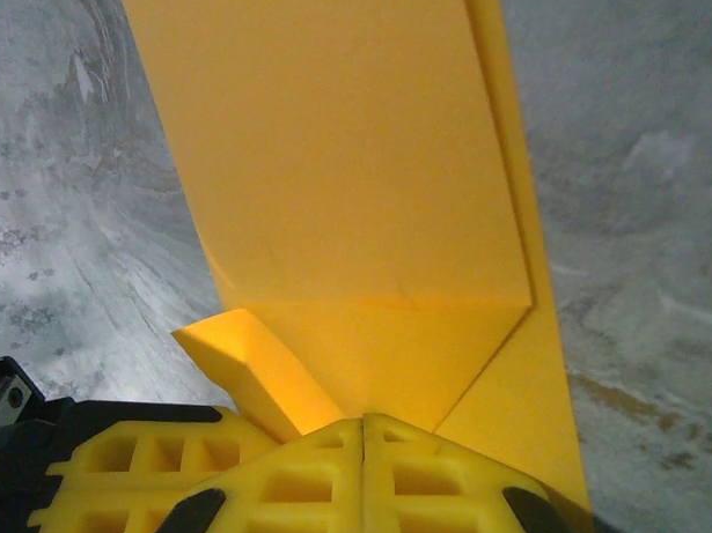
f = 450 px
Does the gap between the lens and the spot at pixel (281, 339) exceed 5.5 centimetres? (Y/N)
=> Y.
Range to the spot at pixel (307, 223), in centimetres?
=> 9.1 centimetres.
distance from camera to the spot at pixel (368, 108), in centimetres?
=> 6.9 centimetres.
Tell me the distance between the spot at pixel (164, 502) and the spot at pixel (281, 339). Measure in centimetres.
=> 4.4 centimetres.
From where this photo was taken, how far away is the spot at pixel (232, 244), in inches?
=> 4.7 inches.
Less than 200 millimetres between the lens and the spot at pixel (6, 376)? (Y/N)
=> Y.
